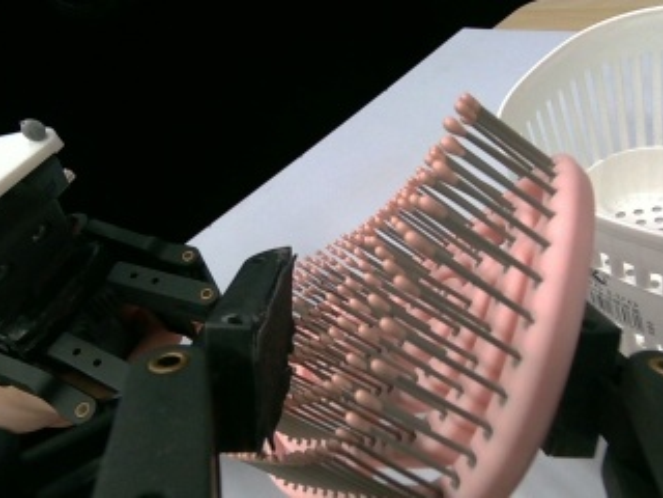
what is distance of the spot at (x=36, y=368) to the camera
Report lengths in cm. Roughly is fine. Format: JSON
Answer: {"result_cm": 16}
Could you work out the distance between the spot at (x=36, y=368) and the spot at (x=13, y=243)? Report lengths in cm. Roughly is fine. Format: JSON
Answer: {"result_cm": 5}
Checking: how far is the spot at (x=558, y=146) from my camera right now? Report lengths in cm. Roughly is fine. Format: JSON
Answer: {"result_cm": 22}
What's the spatial distance between the spot at (x=123, y=376) and the spot at (x=48, y=160)? Report lengths in cm. Roughly is fine. Format: JSON
Answer: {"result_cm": 9}
